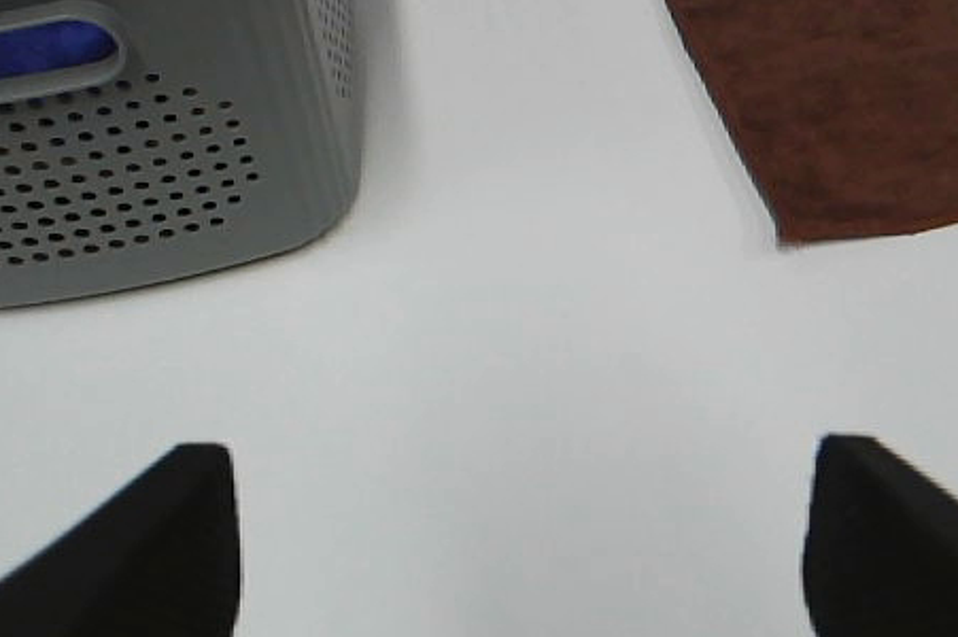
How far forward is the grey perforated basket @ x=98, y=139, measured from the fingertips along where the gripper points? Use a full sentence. In the pointing direction, the distance still to close between the jaws and the grey perforated basket @ x=98, y=139 is 27.8 centimetres.
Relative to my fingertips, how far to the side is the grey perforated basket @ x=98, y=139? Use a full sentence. I need to move sideways to line up with the grey perforated basket @ x=98, y=139, and the move is 15.1 centimetres to the left.
